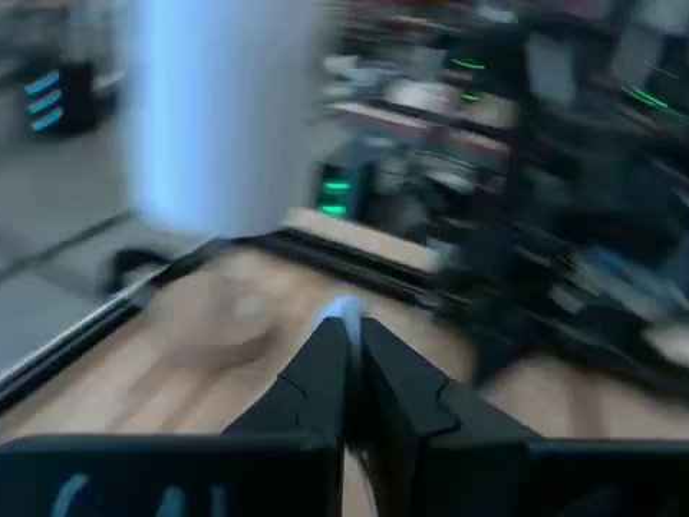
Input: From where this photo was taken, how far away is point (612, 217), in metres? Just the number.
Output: 0.383
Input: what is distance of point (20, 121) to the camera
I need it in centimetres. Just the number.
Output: 308.2
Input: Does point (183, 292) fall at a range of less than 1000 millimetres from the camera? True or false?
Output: True.
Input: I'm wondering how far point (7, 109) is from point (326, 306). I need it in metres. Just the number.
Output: 3.643
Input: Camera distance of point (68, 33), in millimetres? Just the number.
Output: 3310
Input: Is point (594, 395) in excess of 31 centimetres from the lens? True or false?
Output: True.
